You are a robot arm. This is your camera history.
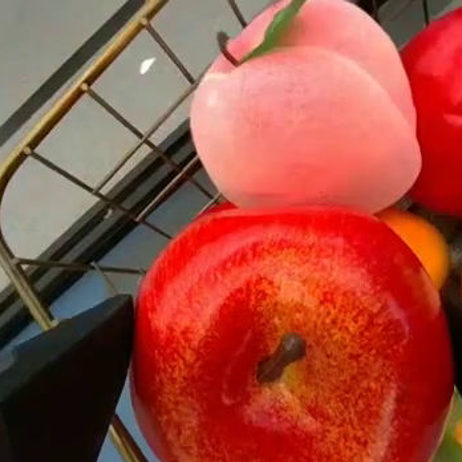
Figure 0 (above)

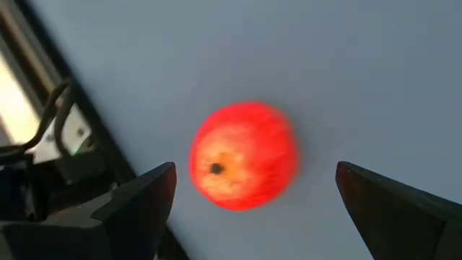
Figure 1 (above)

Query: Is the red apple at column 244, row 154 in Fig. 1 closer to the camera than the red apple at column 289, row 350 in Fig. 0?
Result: No.
